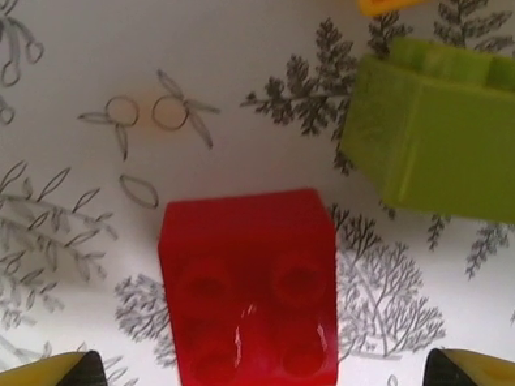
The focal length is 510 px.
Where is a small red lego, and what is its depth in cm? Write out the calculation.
Pixel: (250, 292)
Opposite edges: (167, 305), (336, 288)
Size in the image = sqrt((336 - 167)^2 + (305 - 288)^2) = 170 px
True size: about 3.0 cm
Depth = focal length * true size / size in the image = 510 * 3.0 / 170 = 9.0 cm
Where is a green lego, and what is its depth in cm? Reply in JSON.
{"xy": [511, 149], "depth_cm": 7.2}
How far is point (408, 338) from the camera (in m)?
0.122
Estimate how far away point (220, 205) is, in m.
0.102
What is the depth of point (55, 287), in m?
0.111
